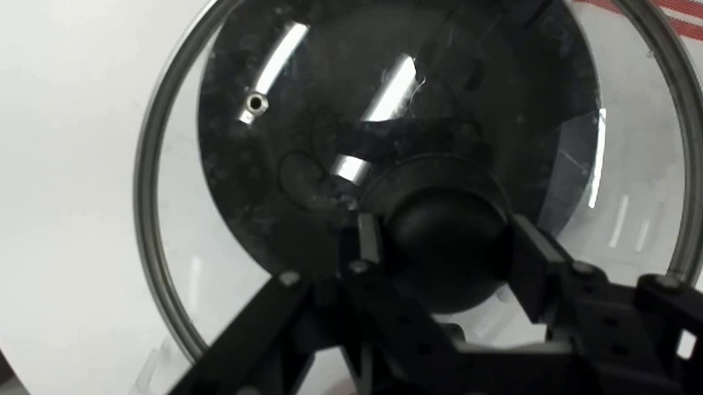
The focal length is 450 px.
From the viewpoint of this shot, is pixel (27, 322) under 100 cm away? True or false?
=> true
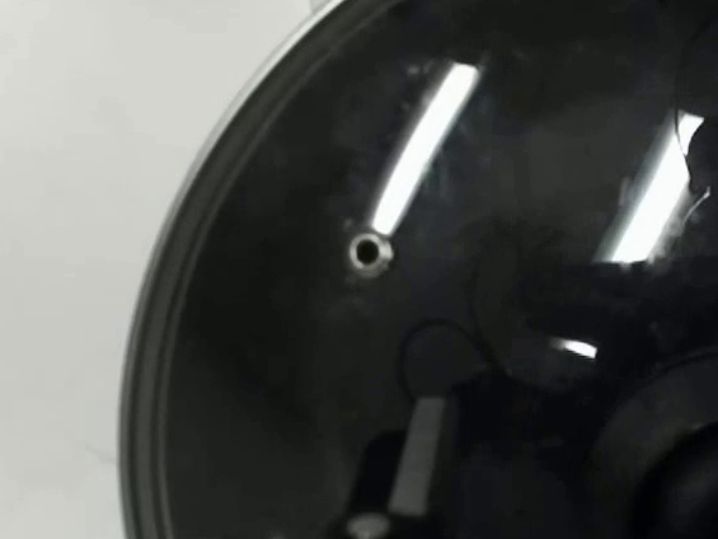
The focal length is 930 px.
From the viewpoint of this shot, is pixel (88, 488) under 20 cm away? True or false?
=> false
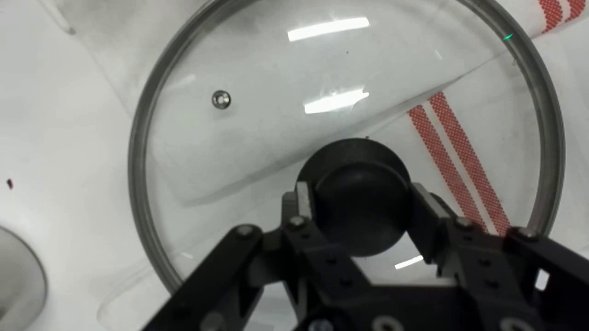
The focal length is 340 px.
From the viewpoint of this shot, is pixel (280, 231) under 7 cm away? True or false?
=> false
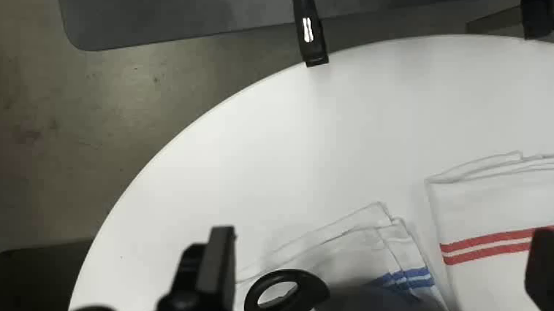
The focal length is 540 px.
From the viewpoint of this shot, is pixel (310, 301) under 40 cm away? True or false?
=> false
